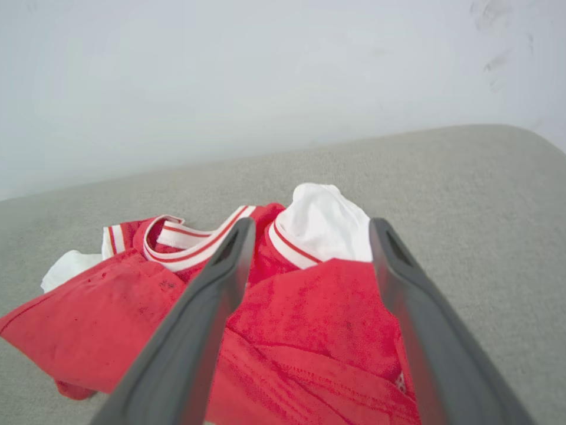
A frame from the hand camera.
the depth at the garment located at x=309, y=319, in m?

0.190

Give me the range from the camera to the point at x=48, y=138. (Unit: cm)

63.2

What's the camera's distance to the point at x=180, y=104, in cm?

56.0

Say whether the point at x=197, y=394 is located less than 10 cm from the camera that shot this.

Yes.

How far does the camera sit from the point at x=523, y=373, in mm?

170

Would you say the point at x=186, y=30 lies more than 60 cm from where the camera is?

No.

